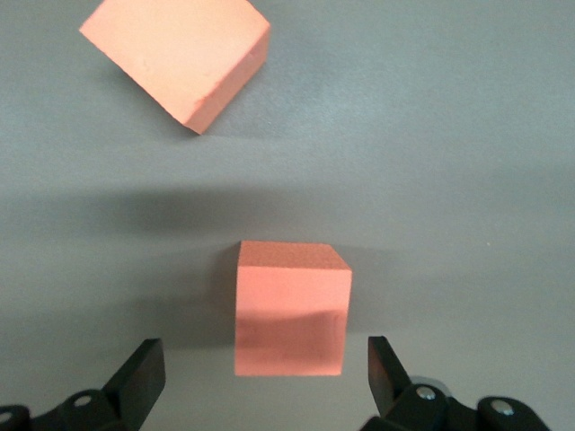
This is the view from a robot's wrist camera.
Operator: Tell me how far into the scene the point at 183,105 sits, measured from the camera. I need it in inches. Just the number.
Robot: 6
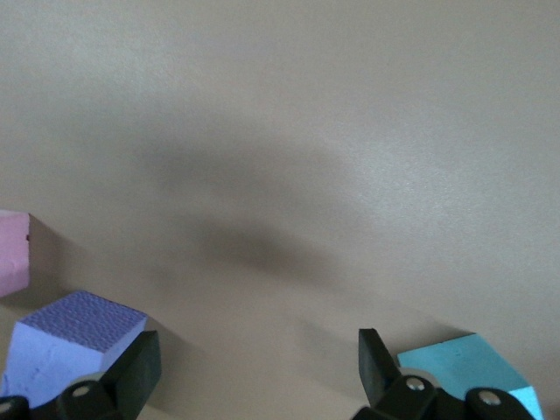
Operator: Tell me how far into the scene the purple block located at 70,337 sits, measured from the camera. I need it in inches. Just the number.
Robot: 8
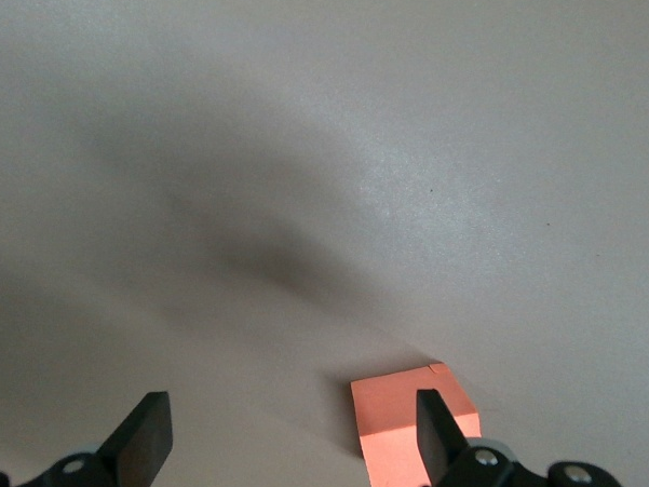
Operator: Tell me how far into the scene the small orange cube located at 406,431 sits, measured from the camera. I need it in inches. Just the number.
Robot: 8
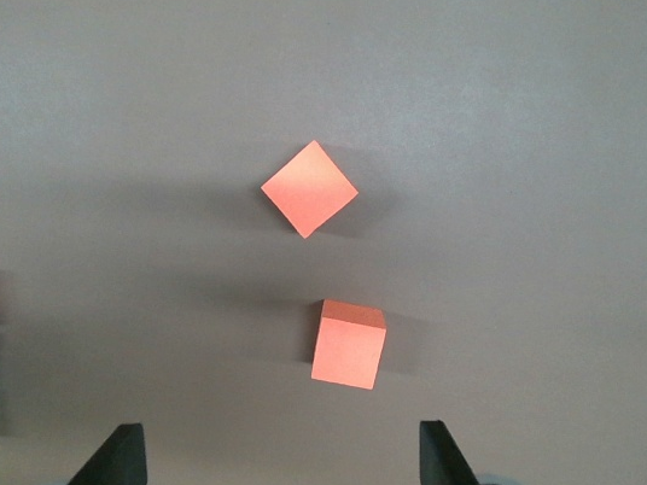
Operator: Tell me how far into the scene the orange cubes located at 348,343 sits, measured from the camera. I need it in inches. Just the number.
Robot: 17
